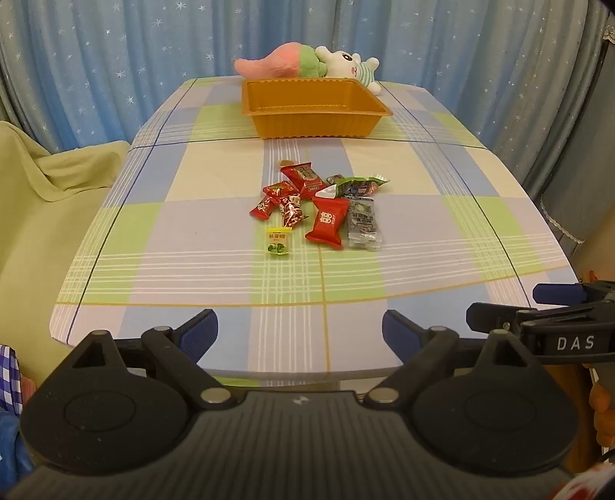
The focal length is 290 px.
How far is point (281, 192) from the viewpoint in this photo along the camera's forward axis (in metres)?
0.396

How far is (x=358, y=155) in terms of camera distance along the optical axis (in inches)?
19.56

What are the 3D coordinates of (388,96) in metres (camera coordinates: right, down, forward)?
(0.250, -0.420, 0.714)

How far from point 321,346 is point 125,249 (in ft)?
0.921

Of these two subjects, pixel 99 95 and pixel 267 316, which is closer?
pixel 267 316

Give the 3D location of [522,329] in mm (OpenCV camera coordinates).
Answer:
(108, 42, 104)

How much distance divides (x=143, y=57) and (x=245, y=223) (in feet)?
2.790

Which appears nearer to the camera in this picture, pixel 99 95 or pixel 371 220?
pixel 371 220

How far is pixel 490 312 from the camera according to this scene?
0.148 m

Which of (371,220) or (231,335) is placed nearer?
(231,335)

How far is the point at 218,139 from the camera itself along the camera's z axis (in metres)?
0.513

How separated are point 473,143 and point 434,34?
0.471 metres

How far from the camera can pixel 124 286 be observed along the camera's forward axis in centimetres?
30.0

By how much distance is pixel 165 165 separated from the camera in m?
0.457

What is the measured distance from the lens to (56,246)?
2.413ft

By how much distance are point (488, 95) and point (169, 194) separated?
3.709 feet

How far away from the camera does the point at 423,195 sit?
0.434 metres

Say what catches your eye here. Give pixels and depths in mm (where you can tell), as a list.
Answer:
- red packet (325,224): 349 mm
- table (441,230): 384 mm
- green packet (359,184): 396 mm
- green-covered sofa (46,199)
- small yellow-green candy (278,240): 342 mm
- empty orange tray (313,106)
